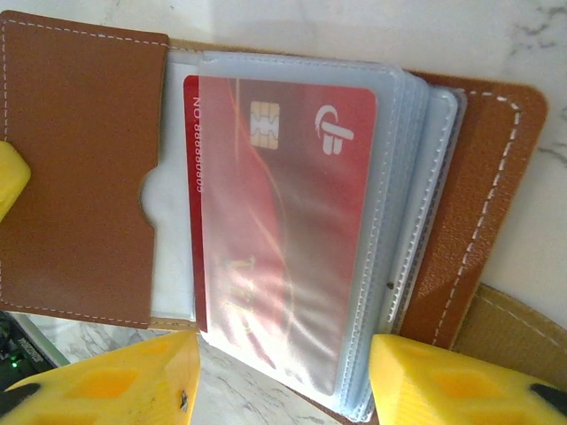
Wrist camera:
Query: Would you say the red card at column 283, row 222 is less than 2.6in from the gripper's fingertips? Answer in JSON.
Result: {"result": true}
